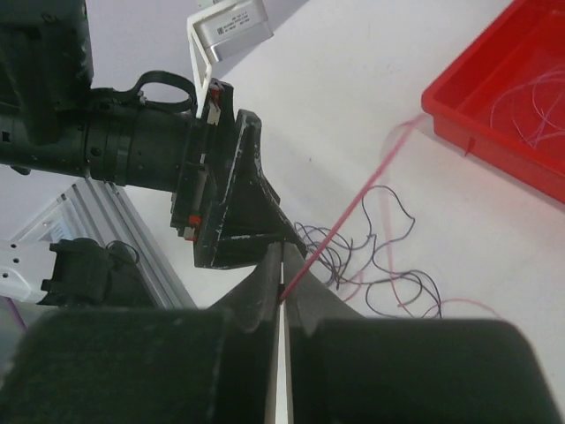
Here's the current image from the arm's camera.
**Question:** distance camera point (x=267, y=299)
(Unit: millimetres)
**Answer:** 86

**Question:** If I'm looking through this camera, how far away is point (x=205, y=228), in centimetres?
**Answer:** 20.8

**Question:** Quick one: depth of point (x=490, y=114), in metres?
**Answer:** 0.463

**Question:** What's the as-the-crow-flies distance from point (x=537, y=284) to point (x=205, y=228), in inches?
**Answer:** 14.5

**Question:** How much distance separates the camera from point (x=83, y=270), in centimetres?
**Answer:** 42.0

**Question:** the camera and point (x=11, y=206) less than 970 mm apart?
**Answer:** Yes.

